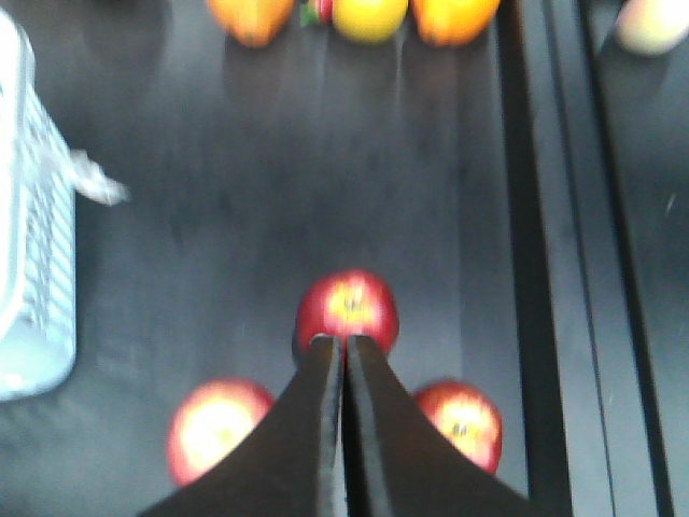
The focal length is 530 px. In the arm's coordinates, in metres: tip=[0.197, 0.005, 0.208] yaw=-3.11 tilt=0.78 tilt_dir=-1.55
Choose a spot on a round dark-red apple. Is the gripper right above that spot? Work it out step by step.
Round dark-red apple: at (347, 302)
Spot straight below the gripper: (332, 443)
Offset right in the picture ≈ 0.007 m
Offset up in the picture ≈ 0.085 m
Picture right, in the arm's axes = (cos(yaw), sin(yaw)) = (cos(-3.11), sin(-3.11)) = (-1.000, -0.032)
Picture up, in the arm's axes = (-sin(yaw), cos(yaw)) = (0.032, -1.000)
Move = offset right × picture right + offset up × picture up = 0.007 × (-1.000, -0.032) + 0.085 × (0.032, -1.000) = (-0.004, -0.085) m
New position = tip + move = (0.197, 0.005) + (-0.004, -0.085) = (0.193, -0.080) m
Distance to move = √((-0.004)² + (-0.085)²) = 0.085 m
Lined up (within 0.02 m)? 0.085 ≥ 0.02, so no
